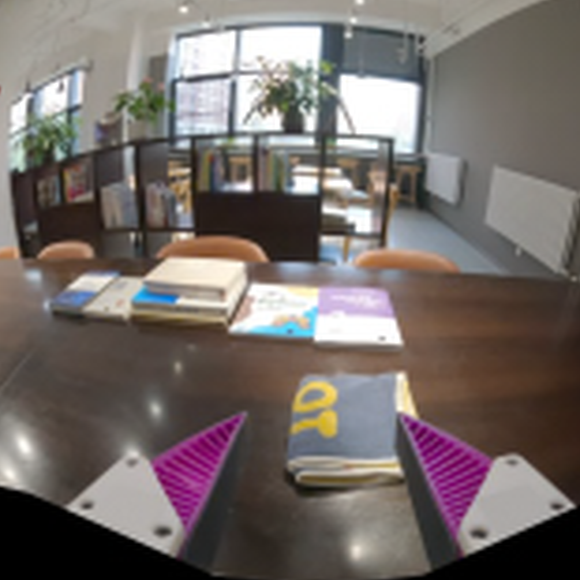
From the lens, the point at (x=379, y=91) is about 513.2 cm away.
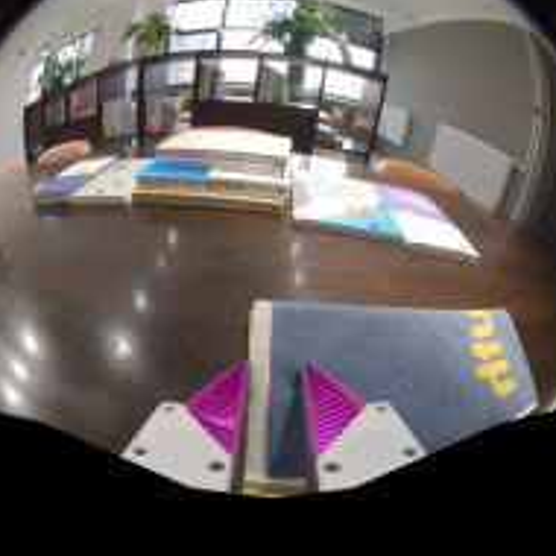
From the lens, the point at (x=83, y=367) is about 16.8 cm away.
